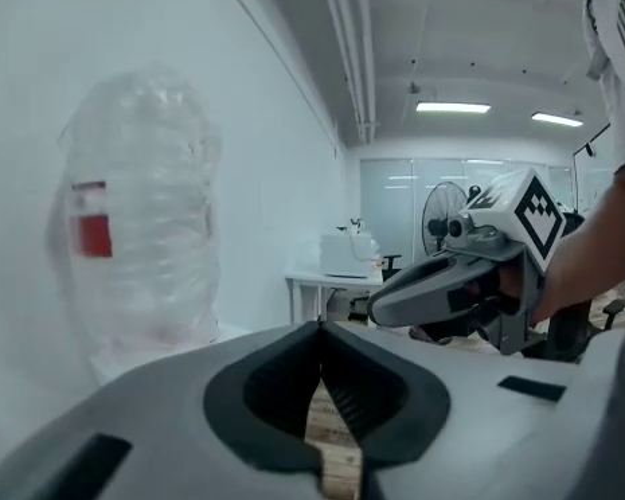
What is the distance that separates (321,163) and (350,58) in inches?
44.70

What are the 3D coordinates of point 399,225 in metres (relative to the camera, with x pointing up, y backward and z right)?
(0.449, -3.619, 1.652)

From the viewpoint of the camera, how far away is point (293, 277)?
1.321m

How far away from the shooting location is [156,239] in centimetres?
24.9

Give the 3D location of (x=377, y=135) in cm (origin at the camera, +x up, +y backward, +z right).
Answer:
(224.2, -347.3, 127.1)

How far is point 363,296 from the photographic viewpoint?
2.689 m

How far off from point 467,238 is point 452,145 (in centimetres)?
439.1

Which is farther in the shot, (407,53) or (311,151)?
(407,53)

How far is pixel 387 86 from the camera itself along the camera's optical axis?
273.9cm

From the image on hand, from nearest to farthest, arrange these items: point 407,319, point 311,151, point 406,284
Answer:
1. point 407,319
2. point 406,284
3. point 311,151

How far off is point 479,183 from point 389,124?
2129 mm

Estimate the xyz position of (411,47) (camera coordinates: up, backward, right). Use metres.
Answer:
(2.804, -1.833, 1.401)

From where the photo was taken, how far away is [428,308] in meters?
0.135

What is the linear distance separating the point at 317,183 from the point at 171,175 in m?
1.785

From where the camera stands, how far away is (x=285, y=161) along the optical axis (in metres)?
1.231

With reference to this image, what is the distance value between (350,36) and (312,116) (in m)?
0.818

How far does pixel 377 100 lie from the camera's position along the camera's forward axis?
122.72 inches

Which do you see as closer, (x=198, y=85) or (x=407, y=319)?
(x=407, y=319)

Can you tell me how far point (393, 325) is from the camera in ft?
0.489

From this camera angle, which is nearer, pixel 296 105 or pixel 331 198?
pixel 296 105

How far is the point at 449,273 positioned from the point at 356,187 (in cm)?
387.9

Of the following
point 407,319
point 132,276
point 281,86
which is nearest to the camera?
point 407,319

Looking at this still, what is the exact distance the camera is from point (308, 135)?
1.603 metres
